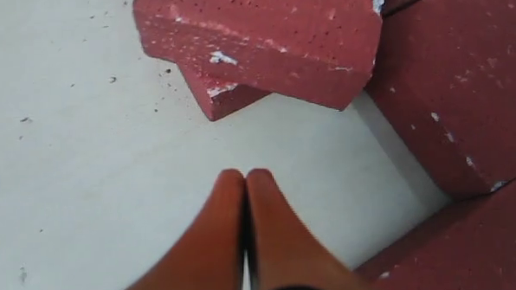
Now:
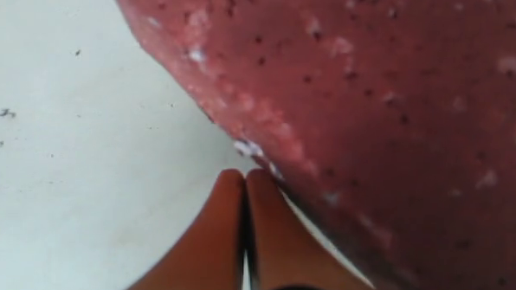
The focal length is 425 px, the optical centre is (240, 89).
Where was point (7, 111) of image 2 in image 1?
[27, 118]
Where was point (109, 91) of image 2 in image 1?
[89, 107]
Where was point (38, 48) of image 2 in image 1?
[49, 83]
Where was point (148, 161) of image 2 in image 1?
[109, 148]
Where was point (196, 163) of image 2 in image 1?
[139, 150]
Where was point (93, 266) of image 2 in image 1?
[71, 210]
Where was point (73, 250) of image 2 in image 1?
[59, 200]
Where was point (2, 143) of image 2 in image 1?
[21, 137]
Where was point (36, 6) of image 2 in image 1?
[50, 60]
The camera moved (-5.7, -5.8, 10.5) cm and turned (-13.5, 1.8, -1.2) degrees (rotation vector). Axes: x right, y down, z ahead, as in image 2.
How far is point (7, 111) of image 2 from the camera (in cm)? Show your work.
Same point in image 1: (27, 118)
Lens distortion: small
Without the rotation = (27, 118) rotated by (13.5, -1.8, 1.2) degrees = (8, 12)
Parallax in y = 12 - 111 = -99 px
Pixels from centre = 12 - 89 = -77 px
Depth = (focal length × move down - pixels from centre × move ahead) / parallax = (425 × (-5.8) - (-77) × 10.5) / (-99) = (-2465 - (-808.5)) / (-99) = -1656.5 / (-99) = 16.7 cm
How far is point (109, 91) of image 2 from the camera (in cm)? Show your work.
Same point in image 1: (89, 107)
Lens distortion: small
Without the rotation = (89, 107) rotated by (13.5, -1.8, 1.2) degrees = (71, 2)
Parallax in y = 2 - 91 = -89 px
Pixels from centre = 2 - 89 = -87 px
Depth = (focal length × move down - pixels from centre × move ahead) / parallax = (425 × (-5.8) - (-87) × 10.5) / (-89) = (-2465 - (-913.5)) / (-89) = -1551.5 / (-89) = 17.4 cm
